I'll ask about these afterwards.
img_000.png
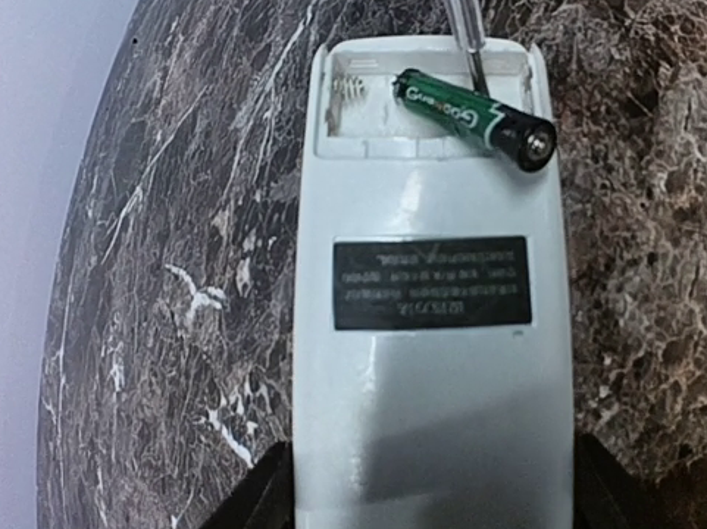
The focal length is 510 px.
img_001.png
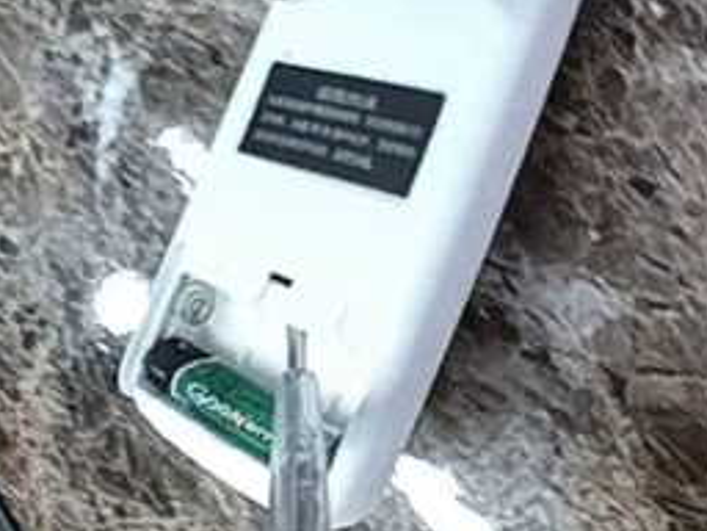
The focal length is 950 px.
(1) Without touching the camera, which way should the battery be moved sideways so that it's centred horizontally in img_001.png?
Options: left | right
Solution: right
